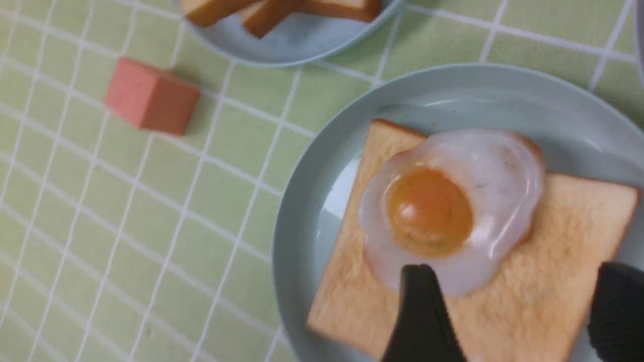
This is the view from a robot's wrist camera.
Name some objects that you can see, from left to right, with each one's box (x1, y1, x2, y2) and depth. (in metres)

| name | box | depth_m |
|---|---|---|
| red cube | [105, 57, 200, 135] | 0.279 |
| light blue plate | [188, 0, 405, 67] | 0.270 |
| light blue plate | [273, 64, 644, 362] | 0.204 |
| toast slice | [307, 120, 639, 362] | 0.196 |
| fried egg | [359, 129, 545, 297] | 0.200 |

